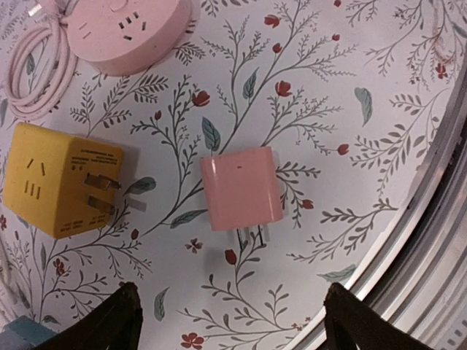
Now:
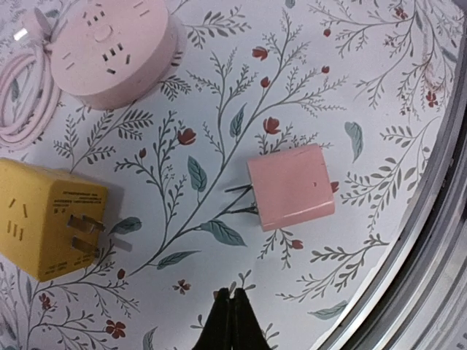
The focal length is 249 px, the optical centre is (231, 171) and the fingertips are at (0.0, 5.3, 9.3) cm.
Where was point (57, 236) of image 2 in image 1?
[73, 193]
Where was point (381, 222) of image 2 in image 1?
[391, 187]
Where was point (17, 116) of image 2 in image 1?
[33, 88]
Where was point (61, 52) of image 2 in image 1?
[78, 22]
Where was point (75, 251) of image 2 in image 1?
[91, 209]
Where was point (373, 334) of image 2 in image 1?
[380, 303]
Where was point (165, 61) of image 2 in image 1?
[179, 28]
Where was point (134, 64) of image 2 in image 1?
[150, 30]
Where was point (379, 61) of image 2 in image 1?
[389, 32]
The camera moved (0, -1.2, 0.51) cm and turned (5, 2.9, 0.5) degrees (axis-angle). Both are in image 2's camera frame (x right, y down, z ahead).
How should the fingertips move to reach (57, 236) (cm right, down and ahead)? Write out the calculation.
In image 1: (73, 193)
Lens distortion: too large to triangulate
Estimated depth ≈ 11.2 cm
Right of the camera ≈ -9.7 cm
Down from the camera ≈ 3.6 cm
From the fingertips = (right, down, depth) - fingertips = (-9.7, 3.6, 11.2) - (0.0, 5.3, 9.3) = (-9.7, -1.7, 1.9) cm
Between the fingers? no
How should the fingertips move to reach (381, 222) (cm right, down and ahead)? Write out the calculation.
In image 1: (391, 187)
Lens distortion: too large to triangulate
Estimated depth ≈ 14.8 cm
Right of the camera ≈ 10.4 cm
Down from the camera ≈ 3.5 cm
From the fingertips = (right, down, depth) - fingertips = (10.4, 3.5, 14.8) - (0.0, 5.3, 9.3) = (10.4, -1.8, 5.5) cm
Between the fingers? no
